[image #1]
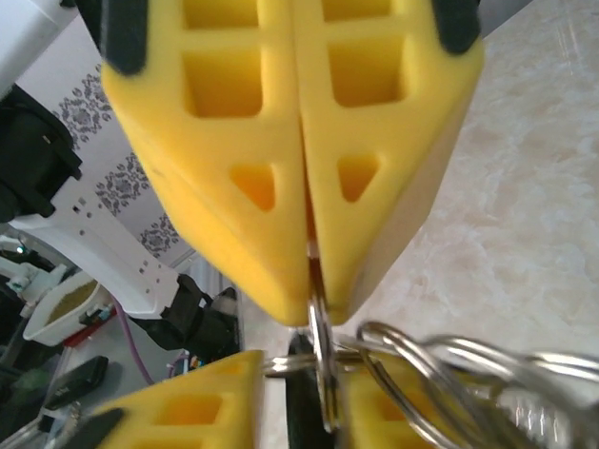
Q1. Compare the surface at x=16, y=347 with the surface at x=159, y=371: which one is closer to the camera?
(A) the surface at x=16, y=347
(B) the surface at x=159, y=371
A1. B

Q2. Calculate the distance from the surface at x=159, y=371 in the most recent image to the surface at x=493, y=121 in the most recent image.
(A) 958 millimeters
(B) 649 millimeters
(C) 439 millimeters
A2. B

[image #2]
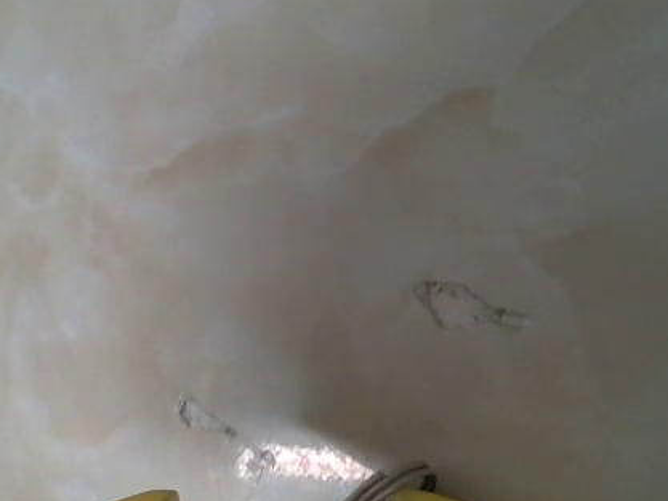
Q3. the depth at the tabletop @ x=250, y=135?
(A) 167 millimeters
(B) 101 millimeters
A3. B

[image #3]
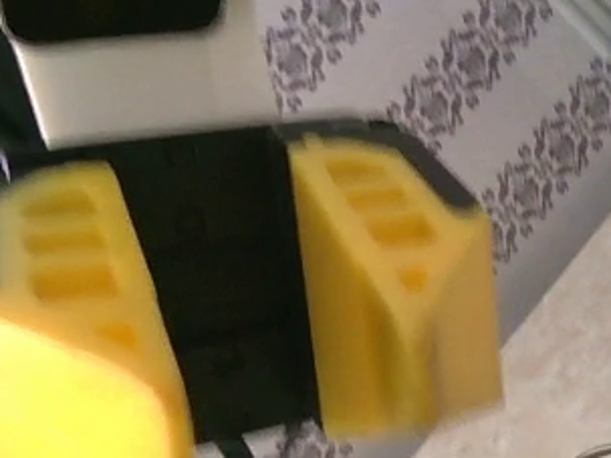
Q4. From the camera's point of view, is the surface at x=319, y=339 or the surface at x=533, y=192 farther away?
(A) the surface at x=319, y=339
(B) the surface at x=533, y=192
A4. B

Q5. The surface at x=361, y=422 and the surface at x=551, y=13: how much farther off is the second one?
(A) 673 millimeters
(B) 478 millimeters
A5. A

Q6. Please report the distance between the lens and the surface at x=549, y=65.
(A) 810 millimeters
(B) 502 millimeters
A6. A

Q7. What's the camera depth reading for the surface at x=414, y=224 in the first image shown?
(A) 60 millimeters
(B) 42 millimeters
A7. A

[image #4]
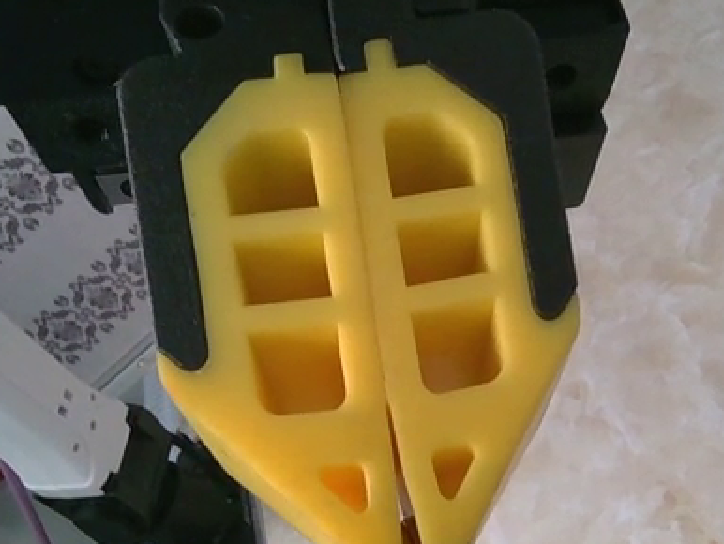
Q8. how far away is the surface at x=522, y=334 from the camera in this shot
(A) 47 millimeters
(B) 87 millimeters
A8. B

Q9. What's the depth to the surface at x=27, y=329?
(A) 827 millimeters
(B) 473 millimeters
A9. A

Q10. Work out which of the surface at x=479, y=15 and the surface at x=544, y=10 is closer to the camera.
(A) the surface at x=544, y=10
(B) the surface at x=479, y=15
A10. B

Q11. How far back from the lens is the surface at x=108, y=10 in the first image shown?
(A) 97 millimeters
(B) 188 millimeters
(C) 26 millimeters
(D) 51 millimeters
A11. D

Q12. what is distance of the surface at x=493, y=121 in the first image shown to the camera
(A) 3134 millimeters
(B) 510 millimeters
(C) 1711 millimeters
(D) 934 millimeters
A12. B

